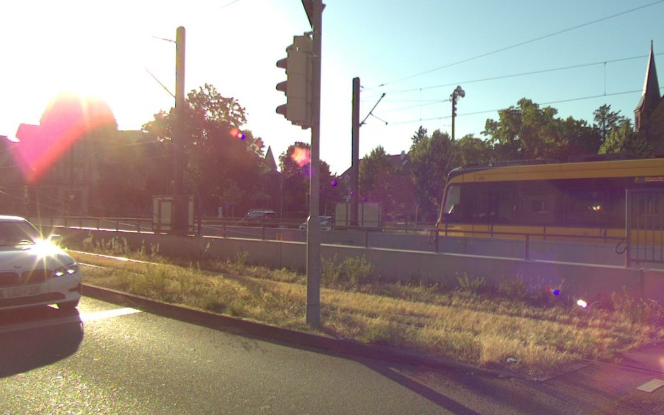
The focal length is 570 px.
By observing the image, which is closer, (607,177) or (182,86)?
(607,177)

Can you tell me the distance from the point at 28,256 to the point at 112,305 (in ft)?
4.77

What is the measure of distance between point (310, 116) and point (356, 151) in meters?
17.8

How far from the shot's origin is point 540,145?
7603 cm

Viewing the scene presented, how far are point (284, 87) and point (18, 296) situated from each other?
4.82 m

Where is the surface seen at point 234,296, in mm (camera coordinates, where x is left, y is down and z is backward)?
(1489, 1342, -9077)

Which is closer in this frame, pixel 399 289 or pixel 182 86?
pixel 399 289

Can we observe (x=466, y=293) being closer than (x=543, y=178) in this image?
Yes

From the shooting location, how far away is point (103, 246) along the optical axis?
70.3 feet

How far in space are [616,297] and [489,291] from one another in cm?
221

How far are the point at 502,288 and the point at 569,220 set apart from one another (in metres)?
10.8

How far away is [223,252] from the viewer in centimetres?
1674

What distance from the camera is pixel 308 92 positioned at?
22.8ft

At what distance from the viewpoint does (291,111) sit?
260 inches

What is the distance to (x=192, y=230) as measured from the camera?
59.2 ft

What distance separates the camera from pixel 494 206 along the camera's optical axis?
67.3 ft

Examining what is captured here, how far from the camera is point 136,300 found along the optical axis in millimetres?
9182

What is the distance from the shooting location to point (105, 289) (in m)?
10.6

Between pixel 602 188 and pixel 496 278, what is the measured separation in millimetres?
9665

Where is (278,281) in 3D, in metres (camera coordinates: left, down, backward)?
(1.12, 1.55, -12.53)

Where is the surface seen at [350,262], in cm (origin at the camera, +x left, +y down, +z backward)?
(-43, 118, -1268)

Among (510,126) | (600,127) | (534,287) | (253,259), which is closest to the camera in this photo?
(534,287)

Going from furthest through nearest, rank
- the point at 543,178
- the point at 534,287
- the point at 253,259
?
1. the point at 543,178
2. the point at 253,259
3. the point at 534,287
